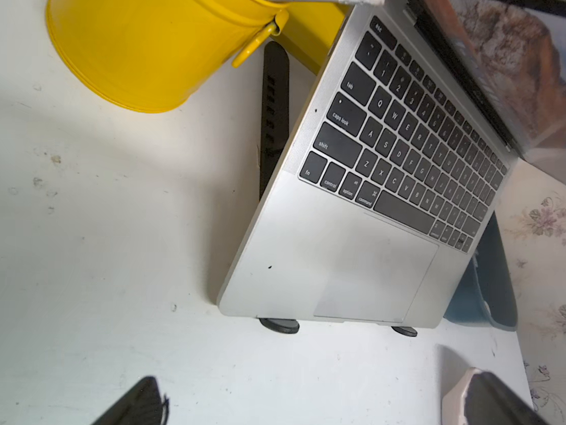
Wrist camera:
Question: distance camera the spot at (370, 176)
Tell me briefly.
Answer: Somewhere near 24.2 centimetres.

Question: Distance from the spot at (123, 369) to the spot at (445, 263)? Tell me briefly.
Answer: Approximately 30.5 centimetres.

Question: the depth at the spot at (510, 157)? Tell me briefly.
Answer: Looks like 34.9 centimetres.

